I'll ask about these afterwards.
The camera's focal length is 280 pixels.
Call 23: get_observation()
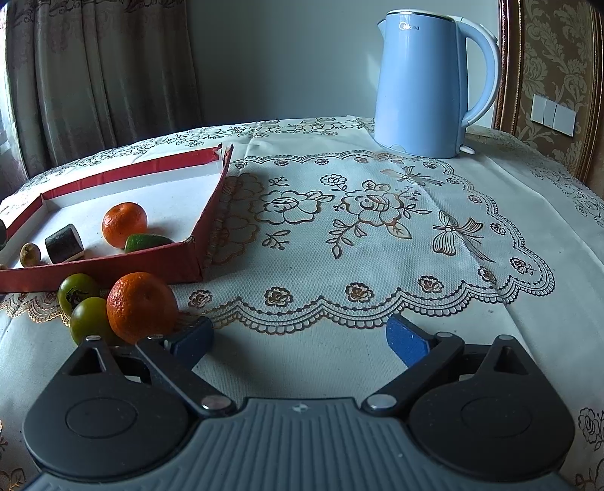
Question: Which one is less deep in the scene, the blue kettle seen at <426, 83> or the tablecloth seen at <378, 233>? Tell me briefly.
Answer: Should be the tablecloth.

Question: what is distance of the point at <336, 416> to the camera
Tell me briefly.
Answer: Estimated at 5.3cm.

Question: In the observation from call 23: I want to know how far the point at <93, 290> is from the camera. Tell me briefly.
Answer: 16.0cm.

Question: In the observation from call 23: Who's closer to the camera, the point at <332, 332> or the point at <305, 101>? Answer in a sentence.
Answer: The point at <332, 332> is closer.

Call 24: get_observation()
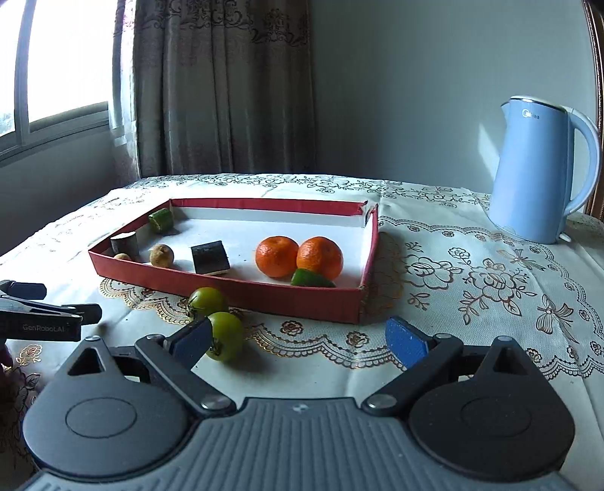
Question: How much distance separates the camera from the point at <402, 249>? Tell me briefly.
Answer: Depth: 33.0cm.

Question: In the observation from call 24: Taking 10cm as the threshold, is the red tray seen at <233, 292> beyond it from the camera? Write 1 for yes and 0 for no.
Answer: 1

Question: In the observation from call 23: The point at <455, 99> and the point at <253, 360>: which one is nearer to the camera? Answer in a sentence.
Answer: The point at <253, 360> is the nearer one.

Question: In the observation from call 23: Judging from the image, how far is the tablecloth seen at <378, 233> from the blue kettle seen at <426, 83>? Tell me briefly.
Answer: About 26.9cm, straight-line.

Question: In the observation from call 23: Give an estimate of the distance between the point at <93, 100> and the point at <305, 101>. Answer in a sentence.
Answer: They're about 79.0cm apart.

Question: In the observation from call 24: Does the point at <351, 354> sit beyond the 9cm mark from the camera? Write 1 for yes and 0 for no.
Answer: 1

